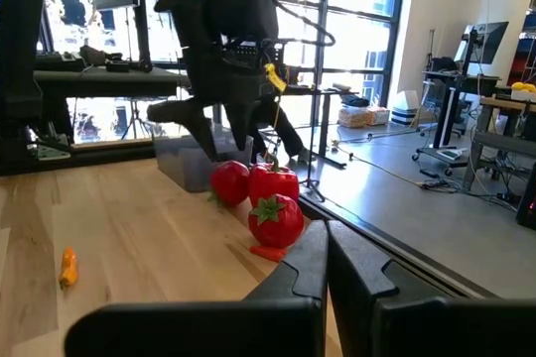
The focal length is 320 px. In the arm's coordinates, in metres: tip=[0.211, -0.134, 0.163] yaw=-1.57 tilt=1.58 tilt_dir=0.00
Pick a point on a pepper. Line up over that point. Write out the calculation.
Pepper: at (68, 277)
Spot straight below the gripper: below the image
Error right in the image: about -0.237 m
Error up in the image: about 0.174 m
Image right, in the arm's axes = (cos(yaw), sin(yaw)) = (cos(-1.57), sin(-1.57)) = (0.001, -1.000)
Image up, in the arm's axes = (-sin(yaw), cos(yaw)) = (1.000, 0.001)
Move = error right * image right + error up * image up = -0.237 * (0.001, -1.000) + 0.174 * (1.000, 0.001) = (0.174, 0.237) m
Target = tip + move = (0.211, -0.134) + (0.174, 0.237) = (0.385, 0.103) m
Length of the move = sqrt(0.174^2 + 0.237^2) = 0.294 m
Lined up before moving (within 0.02 m)? 0.294 >= 0.02, so no
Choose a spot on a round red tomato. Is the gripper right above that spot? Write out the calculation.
Round red tomato: at (276, 219)
Spot straight below the gripper: below the image
Error right in the image: about -0.032 m
Error up in the image: about 0.250 m
Image right, in the arm's axes = (cos(yaw), sin(yaw)) = (cos(-1.57), sin(-1.57)) = (0.001, -1.000)
Image up, in the arm's axes = (-sin(yaw), cos(yaw)) = (1.000, 0.001)
Move = error right * image right + error up * image up = -0.032 * (0.001, -1.000) + 0.250 * (1.000, 0.001) = (0.250, 0.032) m
Target = tip + move = (0.211, -0.134) + (0.250, 0.032) = (0.461, -0.102) m
Length of the move = sqrt(0.250^2 + 0.032^2) = 0.252 m
Lined up (within 0.02 m)? 0.252 >= 0.02, so no
